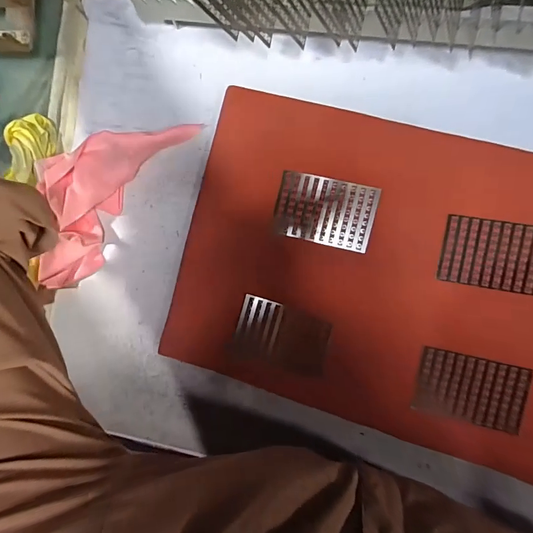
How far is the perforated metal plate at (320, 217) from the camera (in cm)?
32.7
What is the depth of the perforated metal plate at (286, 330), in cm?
34.4
